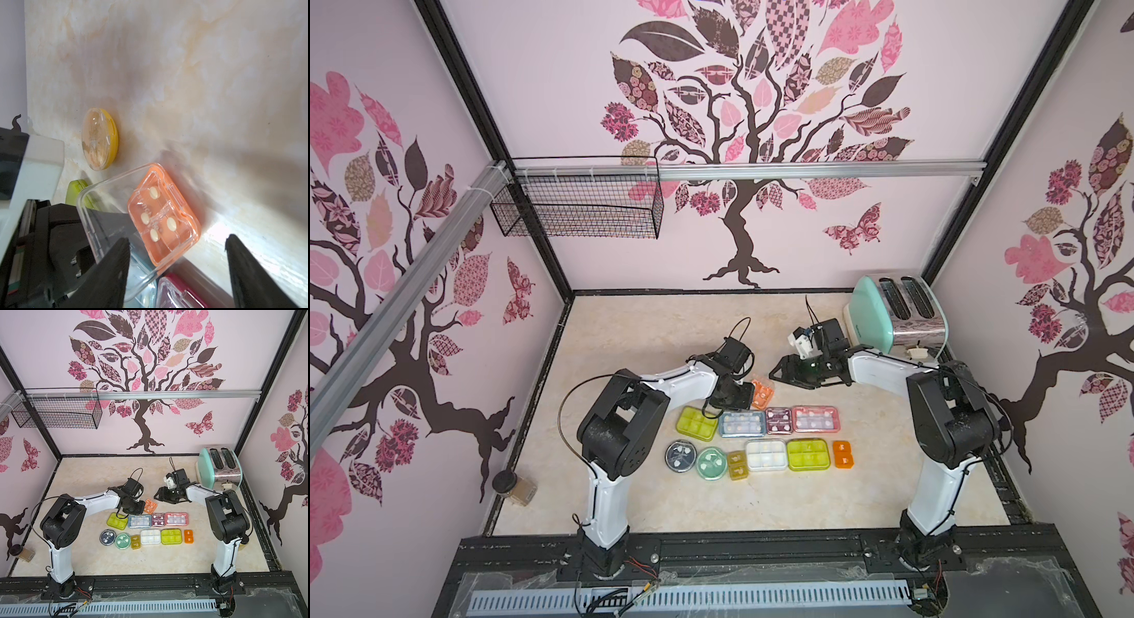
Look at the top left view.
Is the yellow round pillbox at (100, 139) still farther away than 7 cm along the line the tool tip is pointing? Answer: yes
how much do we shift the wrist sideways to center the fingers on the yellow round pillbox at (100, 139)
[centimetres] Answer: 10.0 cm to the left
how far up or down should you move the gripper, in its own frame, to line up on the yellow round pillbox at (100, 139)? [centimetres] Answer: 0.2 cm up
